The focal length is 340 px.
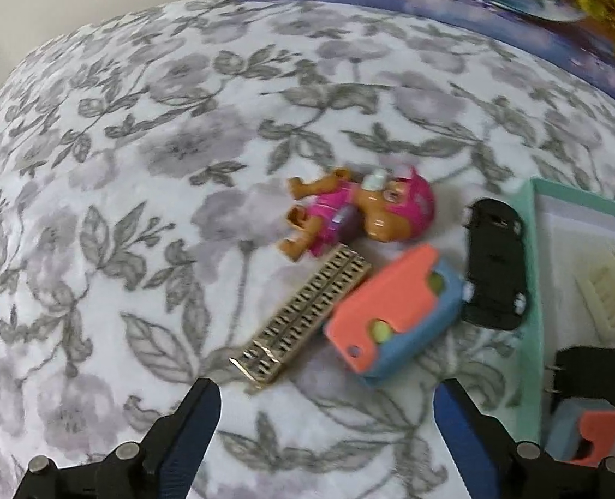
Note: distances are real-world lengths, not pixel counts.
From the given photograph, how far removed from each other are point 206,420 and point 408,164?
0.183m

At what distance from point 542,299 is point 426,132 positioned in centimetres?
13.5

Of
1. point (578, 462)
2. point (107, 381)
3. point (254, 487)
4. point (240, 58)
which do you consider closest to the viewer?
point (578, 462)

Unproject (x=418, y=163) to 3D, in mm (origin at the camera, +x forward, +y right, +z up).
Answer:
(205, 71, 58)

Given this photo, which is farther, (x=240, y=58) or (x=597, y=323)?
(x=240, y=58)

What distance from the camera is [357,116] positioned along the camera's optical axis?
224 mm

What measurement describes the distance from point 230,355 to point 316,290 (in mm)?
56

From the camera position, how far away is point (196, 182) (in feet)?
0.688

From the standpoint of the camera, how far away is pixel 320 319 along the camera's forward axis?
15.3cm

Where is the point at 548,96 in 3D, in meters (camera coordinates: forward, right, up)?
(0.238, 0.227, 0.160)

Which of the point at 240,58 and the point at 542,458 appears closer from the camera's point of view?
the point at 542,458

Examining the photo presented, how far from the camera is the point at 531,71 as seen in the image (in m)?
0.255

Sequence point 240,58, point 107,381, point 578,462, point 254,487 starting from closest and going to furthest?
point 578,462 < point 254,487 < point 107,381 < point 240,58

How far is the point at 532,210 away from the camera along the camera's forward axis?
15.3 centimetres

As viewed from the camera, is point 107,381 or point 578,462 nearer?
point 578,462

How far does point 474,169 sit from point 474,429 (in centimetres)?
17.8

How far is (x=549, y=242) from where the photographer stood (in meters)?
0.176

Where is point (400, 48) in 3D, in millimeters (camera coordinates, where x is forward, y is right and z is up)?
(262, 81, 189)

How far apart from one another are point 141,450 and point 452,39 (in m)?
0.388

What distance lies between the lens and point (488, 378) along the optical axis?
149 millimetres

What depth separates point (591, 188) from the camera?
194mm

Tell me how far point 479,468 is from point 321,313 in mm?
101

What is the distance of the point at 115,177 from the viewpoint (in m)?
0.214
